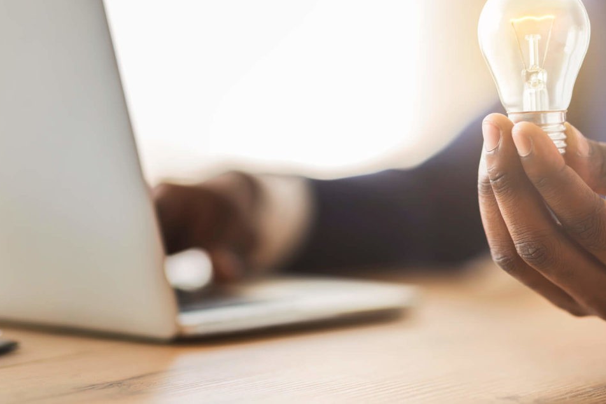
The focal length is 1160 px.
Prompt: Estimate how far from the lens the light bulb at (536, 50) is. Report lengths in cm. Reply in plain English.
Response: The distance from the camera to the light bulb at (536, 50) comes out to 60.9 centimetres.

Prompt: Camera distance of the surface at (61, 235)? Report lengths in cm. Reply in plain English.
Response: The depth of the surface at (61, 235) is 66.6 centimetres.

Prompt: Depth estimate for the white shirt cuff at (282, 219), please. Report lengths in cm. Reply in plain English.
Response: The distance between the lens and the white shirt cuff at (282, 219) is 108.1 centimetres.

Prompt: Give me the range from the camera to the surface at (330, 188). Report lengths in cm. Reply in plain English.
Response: The surface at (330, 188) appears at a camera distance of 116.6 centimetres.

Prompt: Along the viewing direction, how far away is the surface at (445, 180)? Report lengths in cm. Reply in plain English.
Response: The depth of the surface at (445, 180) is 128.6 centimetres.

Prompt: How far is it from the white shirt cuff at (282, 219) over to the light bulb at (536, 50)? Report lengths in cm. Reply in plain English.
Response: distance from the white shirt cuff at (282, 219) to the light bulb at (536, 50) is roughly 52.3 centimetres

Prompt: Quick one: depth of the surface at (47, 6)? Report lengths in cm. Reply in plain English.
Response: By my estimate, the surface at (47, 6) is 62.3 centimetres from the camera.

